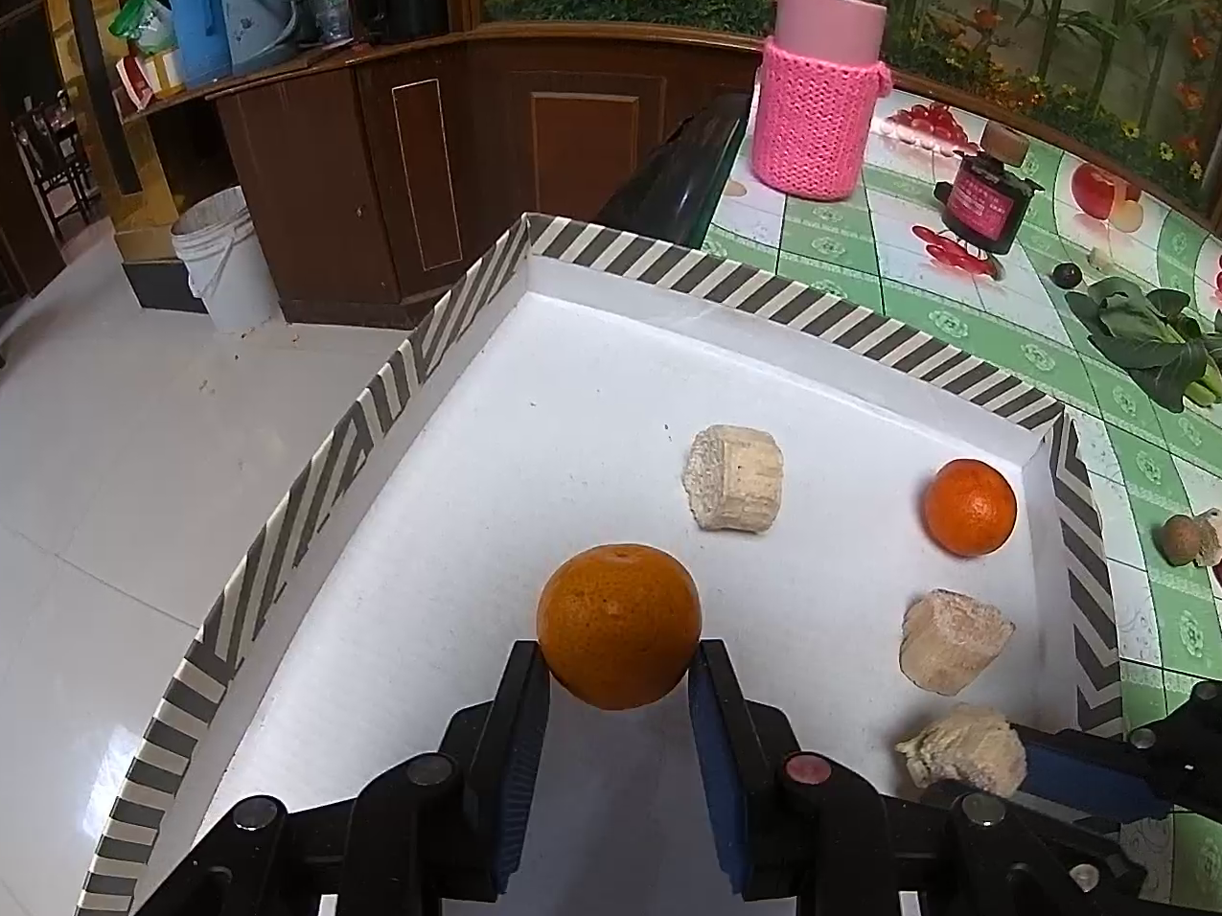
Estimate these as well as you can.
Input: Is the orange at (619, 623) less broad than 2 cm? (yes/no)
Output: no
Input: Answer down or up: on screen, which way is the orange at (619, 623) from the white tray at (606, 376)?
Output: down
Input: With the camera as the reference point, is the orange at (619, 623) farther or closer than the white tray at (606, 376)?
Output: closer
